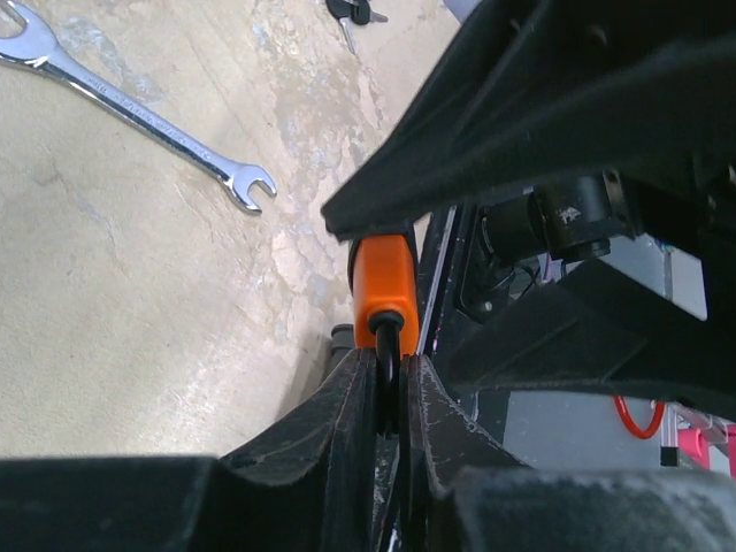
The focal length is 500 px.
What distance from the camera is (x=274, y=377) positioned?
1.077ft

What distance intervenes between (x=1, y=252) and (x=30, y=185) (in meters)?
0.04

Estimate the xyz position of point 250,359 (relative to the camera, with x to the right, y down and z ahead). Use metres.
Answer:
(-0.073, 0.052, 0.320)

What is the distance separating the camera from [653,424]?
2.275ft

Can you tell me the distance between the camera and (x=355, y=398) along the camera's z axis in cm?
10.1

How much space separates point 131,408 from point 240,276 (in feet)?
0.33

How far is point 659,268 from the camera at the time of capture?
34.54 inches

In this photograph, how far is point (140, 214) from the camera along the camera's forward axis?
295 millimetres

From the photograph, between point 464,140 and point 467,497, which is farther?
point 464,140

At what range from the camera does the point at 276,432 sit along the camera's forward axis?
0.09 m

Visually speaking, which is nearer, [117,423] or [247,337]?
[117,423]

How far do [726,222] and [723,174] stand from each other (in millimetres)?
13

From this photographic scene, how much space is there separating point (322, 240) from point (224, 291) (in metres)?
0.09

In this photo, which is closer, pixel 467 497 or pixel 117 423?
pixel 467 497

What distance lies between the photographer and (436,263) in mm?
461

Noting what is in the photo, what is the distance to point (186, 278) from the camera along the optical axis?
30.4cm

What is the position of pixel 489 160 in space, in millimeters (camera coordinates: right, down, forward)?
(26, -25, 105)
